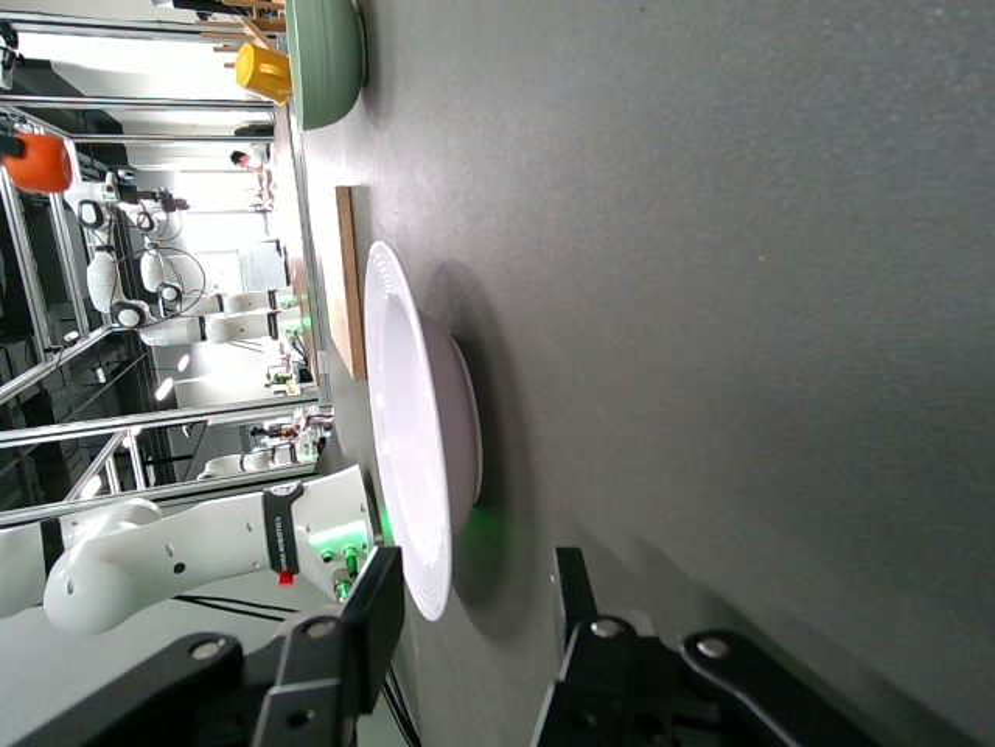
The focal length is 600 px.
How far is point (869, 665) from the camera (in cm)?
10.8
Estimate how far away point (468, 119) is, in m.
0.28
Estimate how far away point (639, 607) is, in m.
0.18
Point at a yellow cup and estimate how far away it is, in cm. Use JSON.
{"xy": [260, 69], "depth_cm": 90.1}
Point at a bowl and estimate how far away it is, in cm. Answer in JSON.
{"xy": [426, 490], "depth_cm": 38.1}
